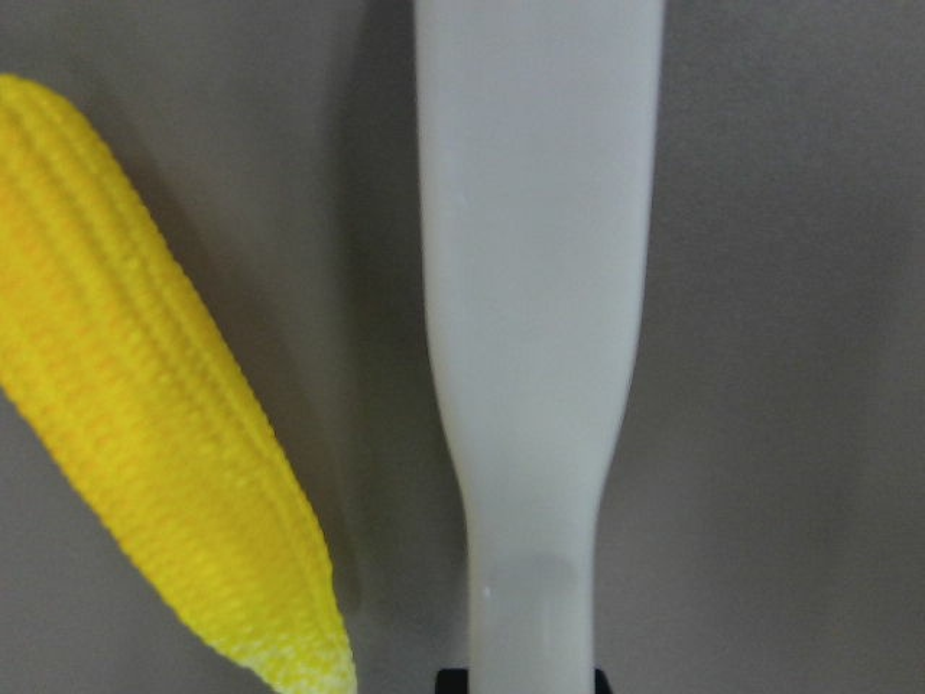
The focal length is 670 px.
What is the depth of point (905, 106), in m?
0.163
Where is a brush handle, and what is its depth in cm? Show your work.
Position in the image: (538, 90)
Edge pixels: (431, 346), (635, 346)
Apparent size = 635 - 431 = 204 px
True size: about 4.0 cm
Depth = focal length * true size / apparent size = 670 * 4.0 / 204 = 13.1 cm
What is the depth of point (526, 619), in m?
0.133
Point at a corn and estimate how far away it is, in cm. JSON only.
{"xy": [120, 369], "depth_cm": 14.1}
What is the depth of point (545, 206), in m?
0.123
